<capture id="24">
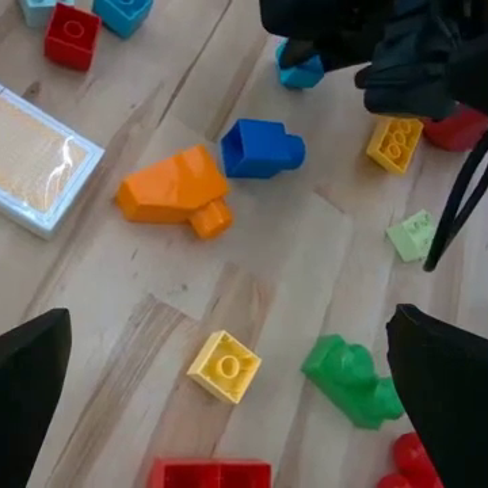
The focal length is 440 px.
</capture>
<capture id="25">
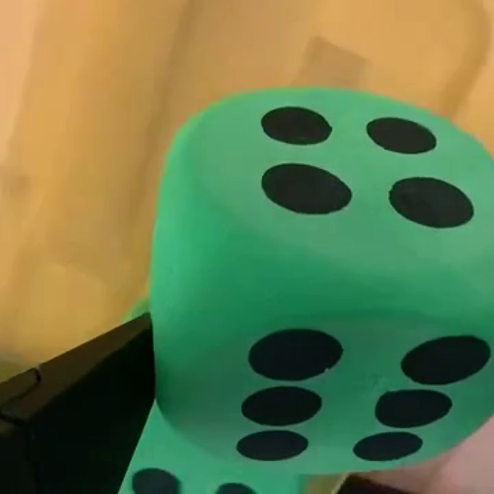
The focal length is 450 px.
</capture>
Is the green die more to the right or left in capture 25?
right
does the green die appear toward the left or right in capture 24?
right
